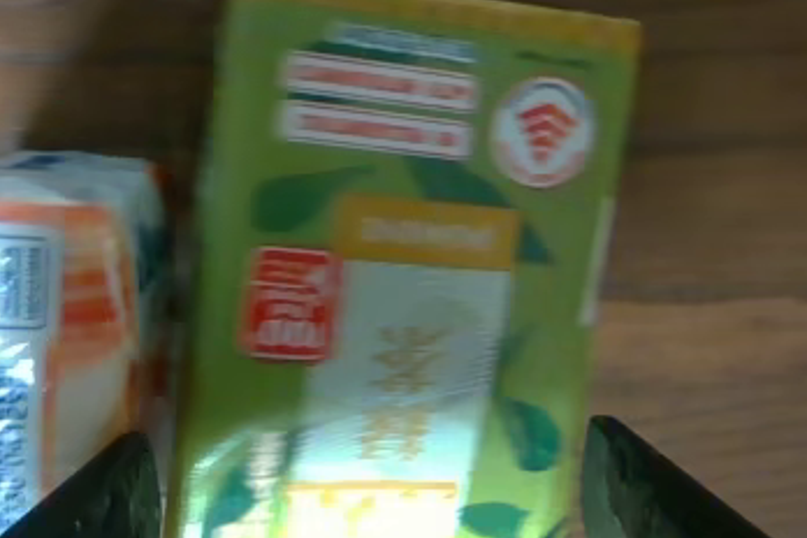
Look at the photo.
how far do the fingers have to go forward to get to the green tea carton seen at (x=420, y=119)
I'd say 21 mm.

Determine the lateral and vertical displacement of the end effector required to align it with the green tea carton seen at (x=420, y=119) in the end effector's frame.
You'd move 8 mm to the right and 42 mm up.

